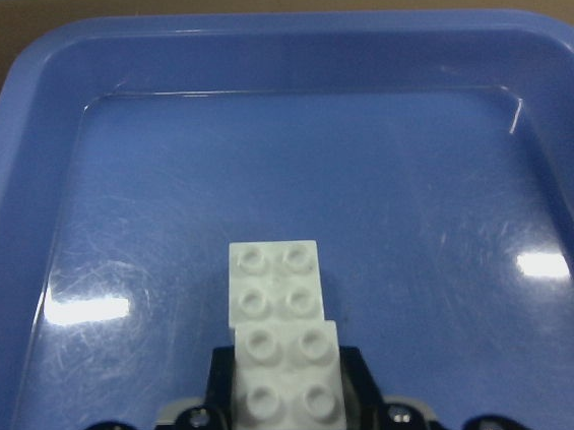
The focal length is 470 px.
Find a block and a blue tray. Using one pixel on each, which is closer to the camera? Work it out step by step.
Block: pixel (274, 283), depth ≈ 16.3 cm
Blue tray: pixel (398, 139), depth ≈ 22.4 cm
Compare the depths: 16.3 < 22.4
Closer: block
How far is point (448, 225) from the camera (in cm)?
19.9
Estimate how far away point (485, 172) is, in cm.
21.3
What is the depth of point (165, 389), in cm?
16.5
